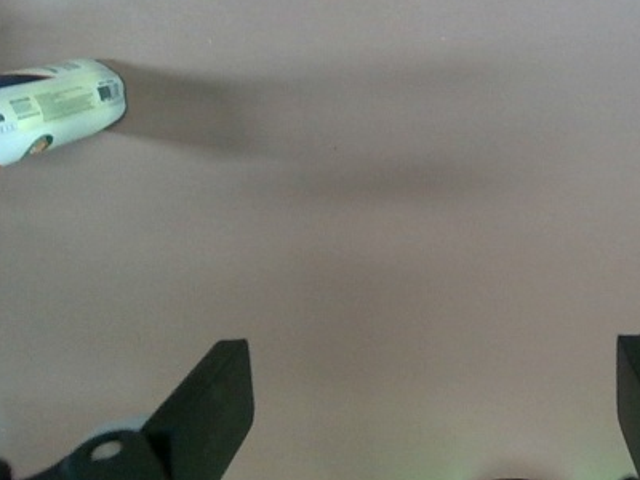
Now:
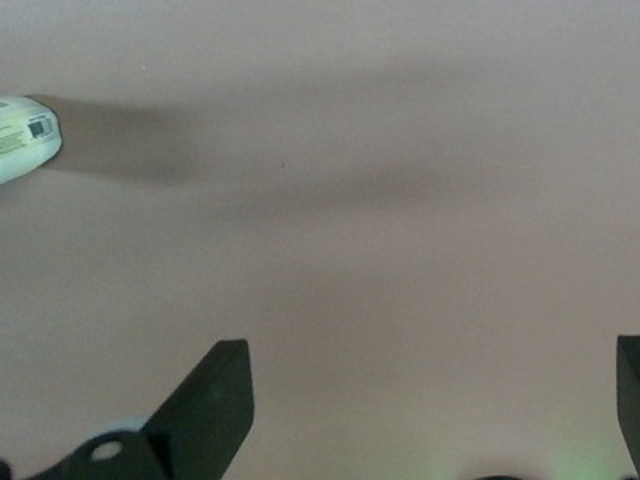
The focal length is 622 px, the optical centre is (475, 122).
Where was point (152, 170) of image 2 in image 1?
[209, 142]
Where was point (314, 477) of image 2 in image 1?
[338, 459]
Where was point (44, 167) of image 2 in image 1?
[108, 130]
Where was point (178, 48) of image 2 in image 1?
[244, 25]
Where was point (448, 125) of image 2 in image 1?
[503, 122]
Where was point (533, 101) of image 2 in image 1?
[591, 105]
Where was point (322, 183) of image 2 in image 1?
[372, 169]
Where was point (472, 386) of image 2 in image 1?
[503, 386]
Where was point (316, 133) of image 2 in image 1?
[371, 119]
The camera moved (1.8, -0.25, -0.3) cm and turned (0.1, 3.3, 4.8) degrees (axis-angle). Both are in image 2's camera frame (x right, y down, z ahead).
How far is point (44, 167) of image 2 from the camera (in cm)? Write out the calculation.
Match in image 1: (108, 130)
Lens distortion: too large to triangulate
Depth ≈ 60.9 cm
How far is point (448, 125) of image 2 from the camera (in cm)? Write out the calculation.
Match in image 1: (503, 122)
Lens distortion: small
With the camera's turn undone = (503, 122) rotated by (-0.1, -3.3, -4.8) degrees = (467, 122)
Shift in x = 467 − 448 = 19 px
Pixels from centre = 467 − 475 = -8 px
Depth = (focal length × move right − pixels from centre × move ahead) ÷ shift = (622 × 1.8 − (-8) × (-0.3)) ÷ 19 = (1119.6 − 2.4) ÷ 19 = 1117.2 ÷ 19 = 58.8 cm
